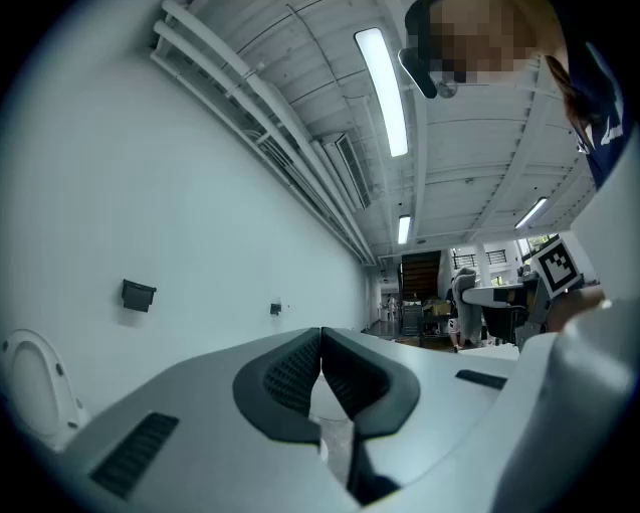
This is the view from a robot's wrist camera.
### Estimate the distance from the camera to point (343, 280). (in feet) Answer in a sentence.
Its depth is about 10.9 ft.

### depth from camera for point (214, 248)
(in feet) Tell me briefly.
3.3 ft.

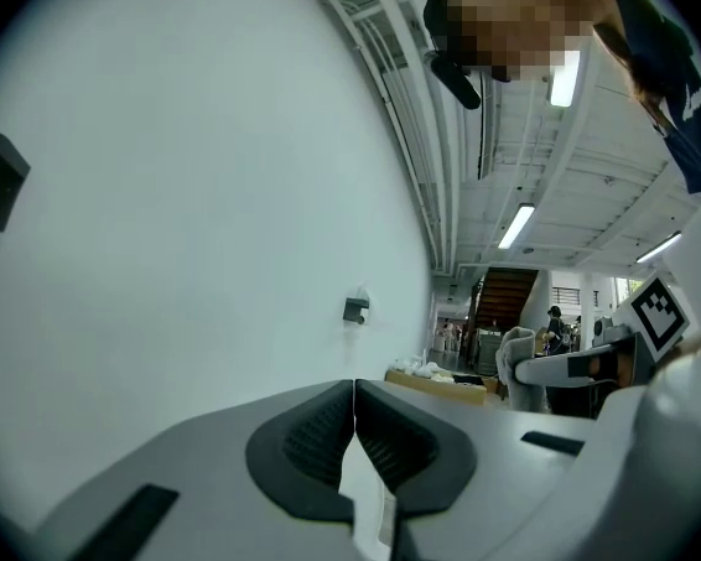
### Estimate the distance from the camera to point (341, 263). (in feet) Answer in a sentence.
Its depth is about 2.7 ft.

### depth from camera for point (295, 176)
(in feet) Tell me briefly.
1.8 ft.

